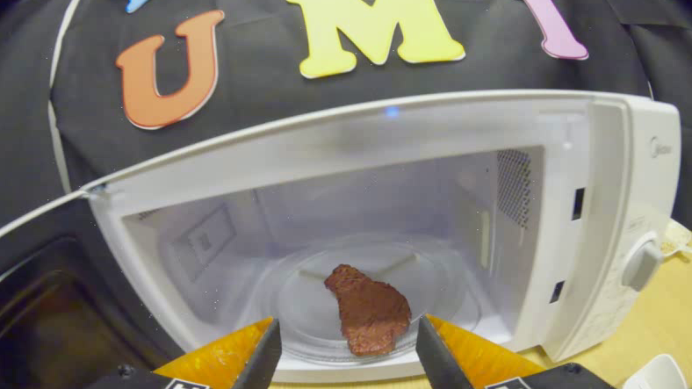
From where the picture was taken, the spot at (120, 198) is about 0.144m away.
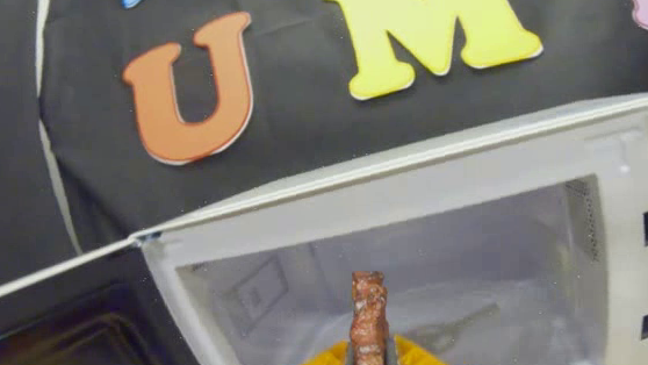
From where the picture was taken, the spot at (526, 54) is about 0.511m away.
